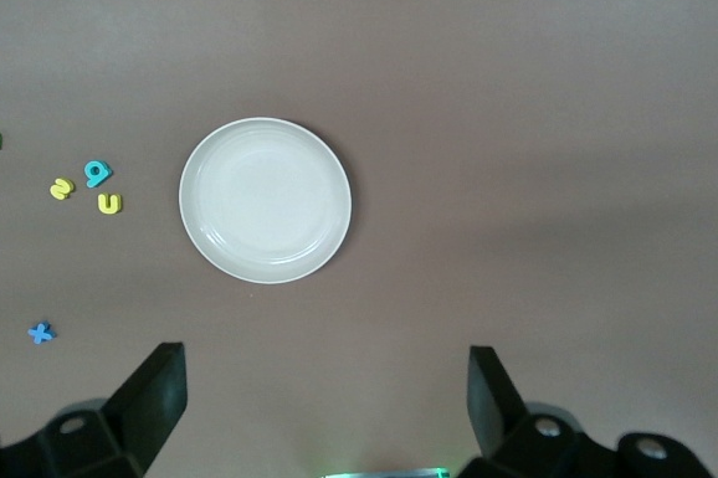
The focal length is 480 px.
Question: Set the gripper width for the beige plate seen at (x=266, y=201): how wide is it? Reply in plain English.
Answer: It's about 20.0 centimeters across.

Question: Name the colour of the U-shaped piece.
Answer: Yellow.

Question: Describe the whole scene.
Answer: A round, pale plate sits on a plain greyish-brown surface, with a few small, colourful letter-like pieces to its left. Two dark gripper fingers reach in from the bottom corners, and part of a shiny, greenish-edged object shows at the bottom edge.

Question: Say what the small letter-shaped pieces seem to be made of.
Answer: They seem to be made of plastic.

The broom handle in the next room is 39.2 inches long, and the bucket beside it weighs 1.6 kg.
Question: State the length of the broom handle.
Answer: 39.2 inches.

